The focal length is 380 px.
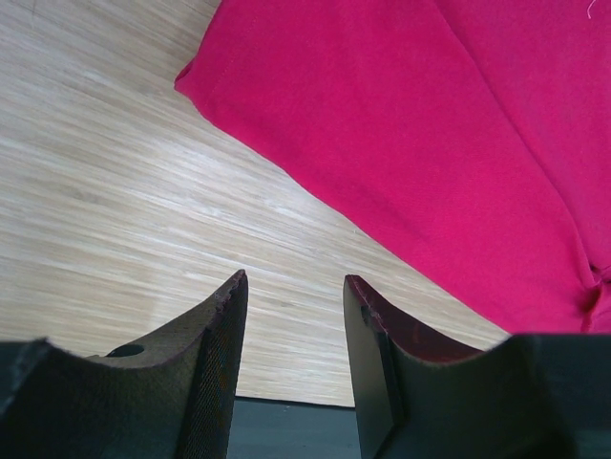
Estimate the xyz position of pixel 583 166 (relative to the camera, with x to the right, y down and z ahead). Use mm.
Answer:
(211, -49, 282)

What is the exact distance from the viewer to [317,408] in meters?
0.38

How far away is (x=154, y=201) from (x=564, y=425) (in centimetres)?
21.7

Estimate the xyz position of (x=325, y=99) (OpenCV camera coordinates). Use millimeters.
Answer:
(10, -72, 205)

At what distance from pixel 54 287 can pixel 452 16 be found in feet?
0.91

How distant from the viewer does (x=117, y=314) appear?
253 mm

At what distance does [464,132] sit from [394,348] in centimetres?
20.4

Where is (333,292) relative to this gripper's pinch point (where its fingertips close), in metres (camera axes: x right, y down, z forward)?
(0.025, 0.029, 0.146)

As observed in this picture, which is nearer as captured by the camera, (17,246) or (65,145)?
(65,145)

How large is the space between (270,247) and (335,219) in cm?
4.8

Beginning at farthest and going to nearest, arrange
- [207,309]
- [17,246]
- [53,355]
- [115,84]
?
[17,246]
[115,84]
[207,309]
[53,355]

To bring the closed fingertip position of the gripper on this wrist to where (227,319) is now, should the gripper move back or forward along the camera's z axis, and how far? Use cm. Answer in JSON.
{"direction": "back", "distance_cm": 5.1}

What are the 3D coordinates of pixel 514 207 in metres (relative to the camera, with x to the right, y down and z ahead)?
(0.161, -0.019, 0.288)

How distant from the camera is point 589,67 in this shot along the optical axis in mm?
235

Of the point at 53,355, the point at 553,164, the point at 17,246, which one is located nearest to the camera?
the point at 53,355

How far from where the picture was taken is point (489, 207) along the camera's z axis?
28.1 centimetres

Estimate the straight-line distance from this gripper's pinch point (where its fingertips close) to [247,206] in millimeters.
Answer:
97

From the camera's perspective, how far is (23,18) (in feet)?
0.51

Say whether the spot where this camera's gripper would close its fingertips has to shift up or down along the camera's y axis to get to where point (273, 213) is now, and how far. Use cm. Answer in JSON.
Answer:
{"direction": "up", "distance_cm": 3.0}

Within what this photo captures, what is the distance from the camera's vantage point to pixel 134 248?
0.23 metres

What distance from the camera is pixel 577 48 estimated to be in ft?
0.74

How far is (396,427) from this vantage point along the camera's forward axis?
0.07m

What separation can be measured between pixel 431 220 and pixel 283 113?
139mm

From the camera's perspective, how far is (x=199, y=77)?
18.0 cm

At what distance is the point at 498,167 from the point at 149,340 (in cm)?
25.8

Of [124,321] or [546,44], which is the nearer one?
[546,44]

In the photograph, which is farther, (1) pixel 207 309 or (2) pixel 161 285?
(2) pixel 161 285
